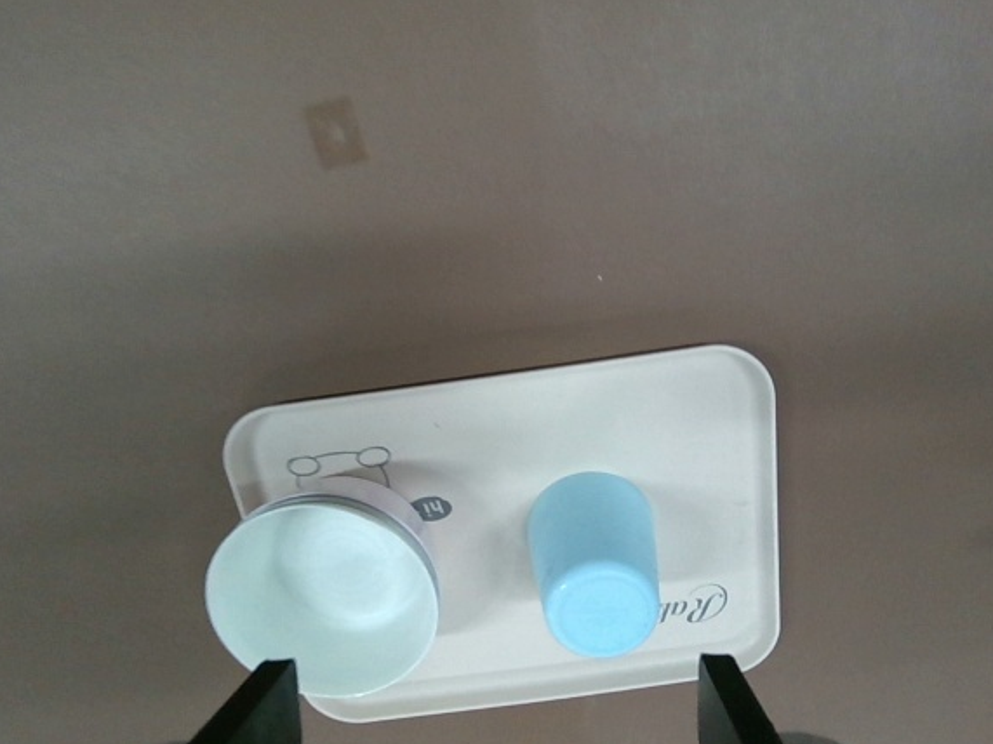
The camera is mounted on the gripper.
Query: From the fingertips, how far forward (along the gripper axis) is the light blue cup @ <592, 524>?
Result: 18.1cm
Query: Is the gripper more to the left than the white cup @ <320, 581> is?
Result: no
Query: How far ahead of the fingertips, along the approach axis, is the white cup @ <320, 581>?
Result: 22.5cm
